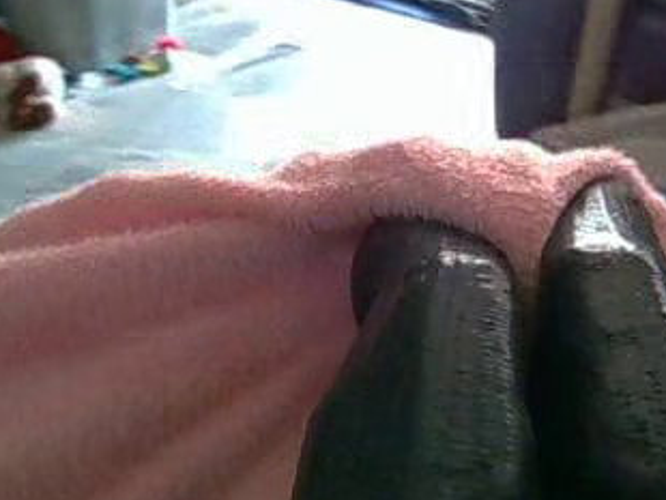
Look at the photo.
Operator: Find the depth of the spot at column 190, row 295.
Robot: 10.6 centimetres
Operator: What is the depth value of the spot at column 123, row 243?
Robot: 11.0 centimetres
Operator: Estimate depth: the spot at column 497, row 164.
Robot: 9.0 centimetres
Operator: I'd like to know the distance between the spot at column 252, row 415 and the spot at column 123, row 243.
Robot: 2.6 centimetres
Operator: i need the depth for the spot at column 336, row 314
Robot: 10.7 centimetres
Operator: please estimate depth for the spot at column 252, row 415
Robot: 10.8 centimetres
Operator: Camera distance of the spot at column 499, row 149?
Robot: 9.3 centimetres
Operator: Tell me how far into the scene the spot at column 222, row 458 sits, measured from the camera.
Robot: 10.6 centimetres
